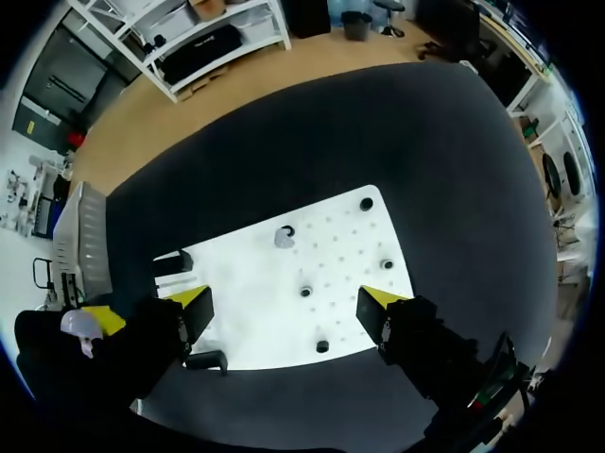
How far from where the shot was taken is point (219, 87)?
1.34 meters

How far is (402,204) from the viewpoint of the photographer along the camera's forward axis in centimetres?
18.6

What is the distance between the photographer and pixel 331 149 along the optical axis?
0.21 metres

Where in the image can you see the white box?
(74,232)

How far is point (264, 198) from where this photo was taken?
0.22 m

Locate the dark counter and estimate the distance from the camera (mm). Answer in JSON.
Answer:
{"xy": [397, 131], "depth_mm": 202}

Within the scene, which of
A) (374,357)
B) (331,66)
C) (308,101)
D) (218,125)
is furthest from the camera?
(331,66)

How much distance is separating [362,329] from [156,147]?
183.7 cm

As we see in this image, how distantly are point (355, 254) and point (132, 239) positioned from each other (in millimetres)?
334

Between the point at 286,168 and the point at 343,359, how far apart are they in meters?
0.22

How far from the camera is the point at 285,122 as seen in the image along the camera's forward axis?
234 mm

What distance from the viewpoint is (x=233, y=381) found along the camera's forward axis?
0.18 m

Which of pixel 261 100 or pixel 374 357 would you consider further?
pixel 261 100

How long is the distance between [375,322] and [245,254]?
0.15 m

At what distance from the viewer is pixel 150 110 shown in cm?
151.9

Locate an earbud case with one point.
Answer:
(77, 327)

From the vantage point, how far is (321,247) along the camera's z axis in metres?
0.19

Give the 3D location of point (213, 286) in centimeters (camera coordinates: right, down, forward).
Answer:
(-8.7, 7.4, 20.3)

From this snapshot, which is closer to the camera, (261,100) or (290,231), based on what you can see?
(290,231)

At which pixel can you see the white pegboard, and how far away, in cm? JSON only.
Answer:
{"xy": [331, 245], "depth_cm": 18.8}

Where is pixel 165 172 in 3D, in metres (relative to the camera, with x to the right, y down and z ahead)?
(-0.197, -0.075, 0.264)
